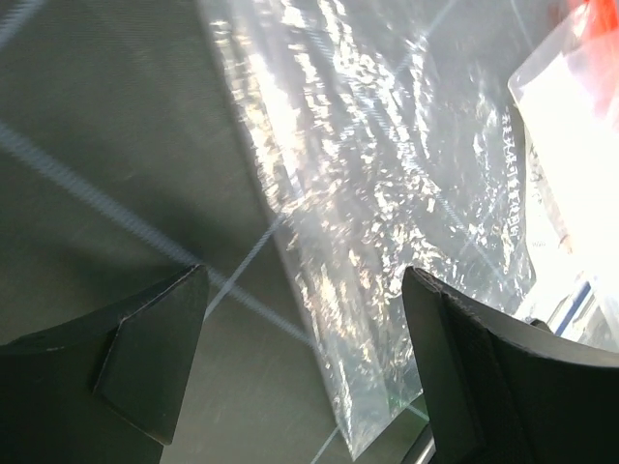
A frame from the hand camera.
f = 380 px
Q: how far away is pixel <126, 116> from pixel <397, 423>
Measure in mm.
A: around 226 mm
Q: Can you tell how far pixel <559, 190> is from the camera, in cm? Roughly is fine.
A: around 25 cm
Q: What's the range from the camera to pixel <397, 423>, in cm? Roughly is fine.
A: around 24 cm
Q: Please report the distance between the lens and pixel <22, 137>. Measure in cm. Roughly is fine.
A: around 12 cm
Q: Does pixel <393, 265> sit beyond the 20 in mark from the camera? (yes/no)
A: no
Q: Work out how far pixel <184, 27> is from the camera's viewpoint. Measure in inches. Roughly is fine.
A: around 5 in
